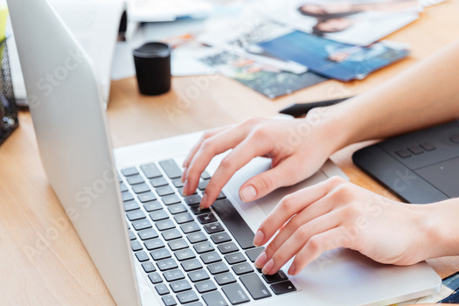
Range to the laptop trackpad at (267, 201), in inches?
44.7 in from the camera.
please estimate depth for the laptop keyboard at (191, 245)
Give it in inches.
Approximately 42.1 in.
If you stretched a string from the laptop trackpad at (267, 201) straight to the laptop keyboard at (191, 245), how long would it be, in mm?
Estimated: 102 mm.
